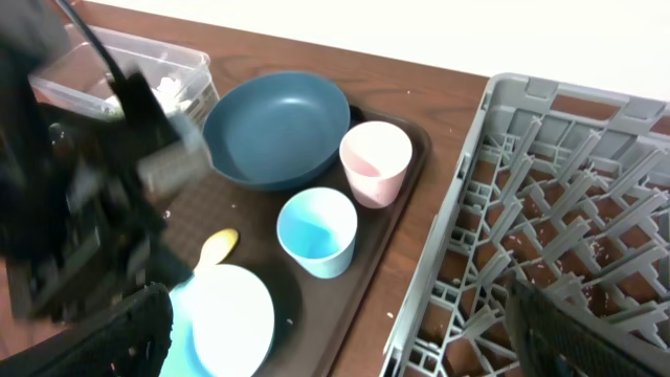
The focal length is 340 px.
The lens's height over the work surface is 365 millimetres.
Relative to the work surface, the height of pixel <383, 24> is 55 millimetres.
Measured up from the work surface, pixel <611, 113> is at 68 millimetres.
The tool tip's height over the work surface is 268 millimetres.
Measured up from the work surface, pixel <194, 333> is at 0 millimetres.
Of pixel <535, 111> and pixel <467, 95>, pixel <535, 111> is higher.
